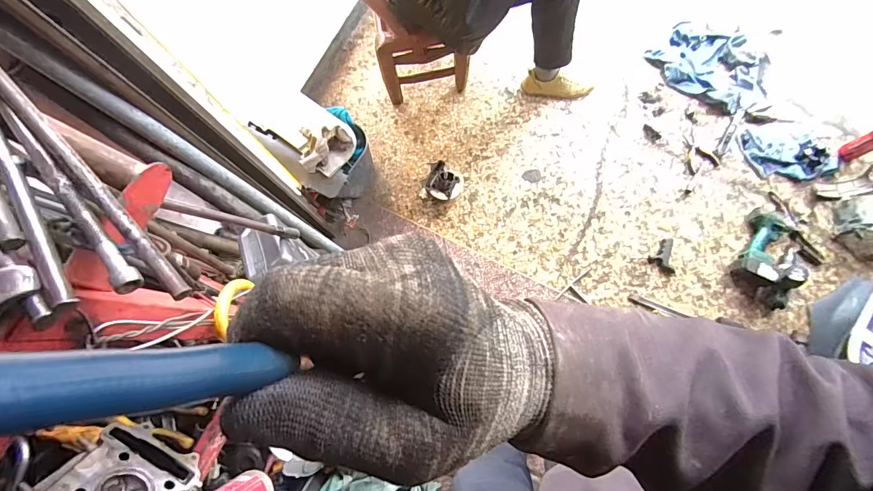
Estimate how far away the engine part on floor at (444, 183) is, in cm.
132.6
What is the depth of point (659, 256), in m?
1.304
